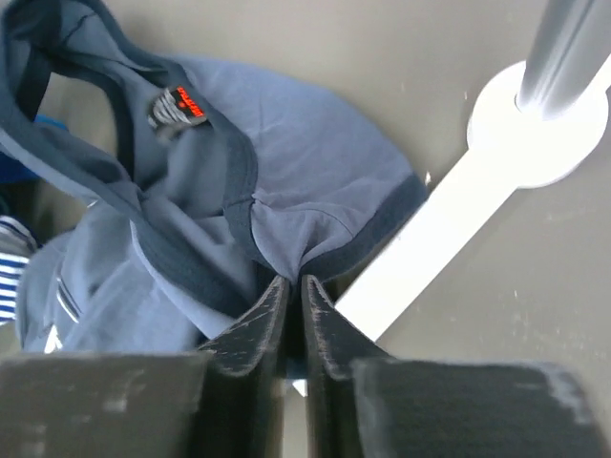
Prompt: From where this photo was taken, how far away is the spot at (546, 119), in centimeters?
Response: 15.7 cm

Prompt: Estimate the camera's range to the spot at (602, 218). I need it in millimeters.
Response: 185 mm

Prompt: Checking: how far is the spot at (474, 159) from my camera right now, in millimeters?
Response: 189 mm

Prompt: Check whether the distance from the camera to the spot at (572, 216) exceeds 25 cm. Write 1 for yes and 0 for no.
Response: 0

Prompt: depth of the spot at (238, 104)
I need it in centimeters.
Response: 23.8 cm

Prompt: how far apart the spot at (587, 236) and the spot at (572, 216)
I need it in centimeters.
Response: 1.2 cm

